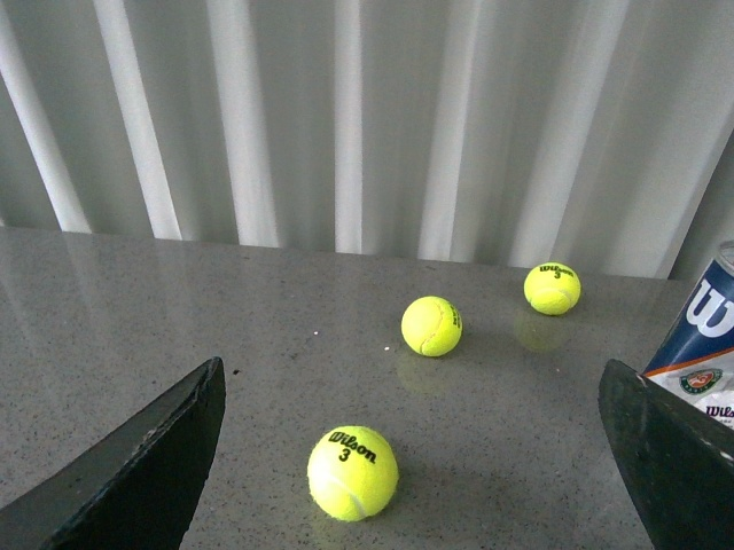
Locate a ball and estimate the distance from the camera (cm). (352, 472), 33 centimetres
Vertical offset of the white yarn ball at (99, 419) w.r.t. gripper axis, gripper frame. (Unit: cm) not in view
